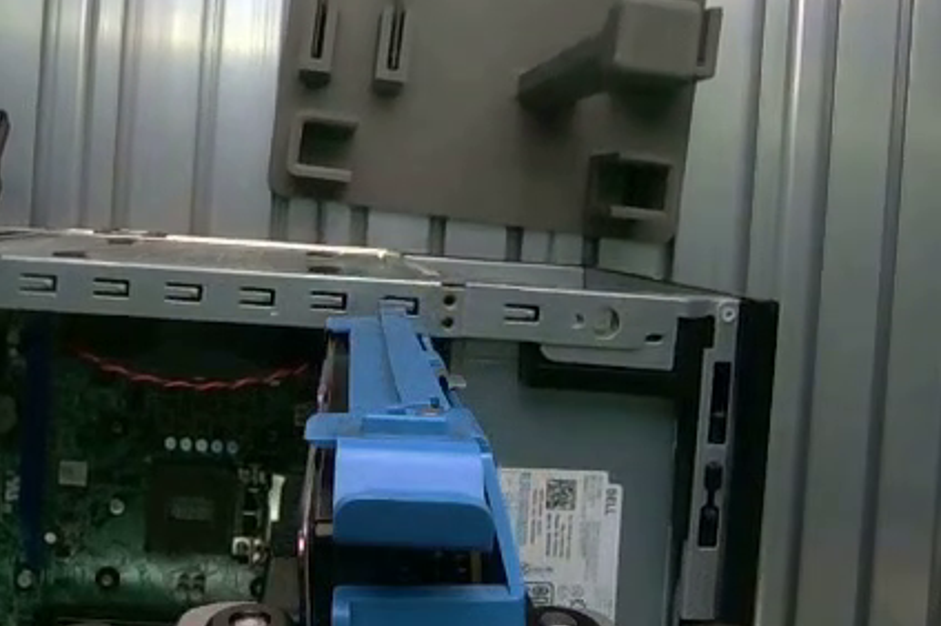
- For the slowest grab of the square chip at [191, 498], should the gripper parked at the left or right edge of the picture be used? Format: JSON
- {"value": "right"}
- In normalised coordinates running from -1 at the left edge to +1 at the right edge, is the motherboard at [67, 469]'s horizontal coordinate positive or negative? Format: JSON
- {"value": "negative"}
